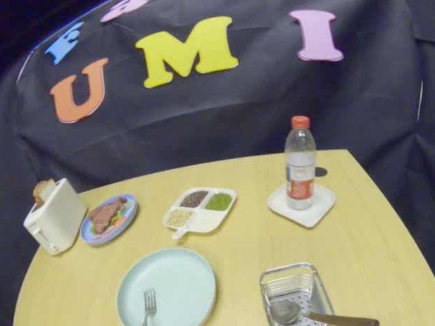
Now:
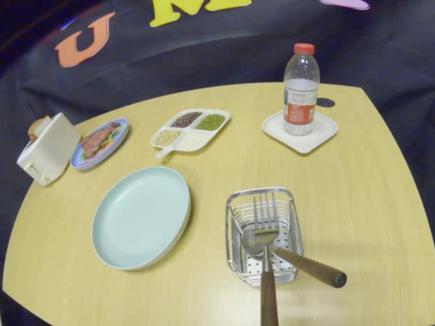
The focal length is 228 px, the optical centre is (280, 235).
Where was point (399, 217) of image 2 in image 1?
[403, 269]
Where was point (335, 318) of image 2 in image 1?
out of view
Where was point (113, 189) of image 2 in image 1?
[135, 266]
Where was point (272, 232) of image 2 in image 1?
[296, 302]
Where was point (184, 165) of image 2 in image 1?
[201, 246]
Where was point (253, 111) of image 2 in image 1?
[256, 188]
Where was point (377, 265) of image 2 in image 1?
[392, 314]
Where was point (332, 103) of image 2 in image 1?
[325, 171]
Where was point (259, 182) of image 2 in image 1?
[275, 257]
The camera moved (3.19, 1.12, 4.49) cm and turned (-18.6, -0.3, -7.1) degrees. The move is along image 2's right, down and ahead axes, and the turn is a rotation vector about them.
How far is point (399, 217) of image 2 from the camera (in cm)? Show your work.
In image 1: (403, 269)
Lens distortion: too large to triangulate
Estimated depth ≈ 34.2 cm
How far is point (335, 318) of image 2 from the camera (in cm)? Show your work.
In image 1: out of view, so can't triangulate
Estimated depth ≈ 27.7 cm
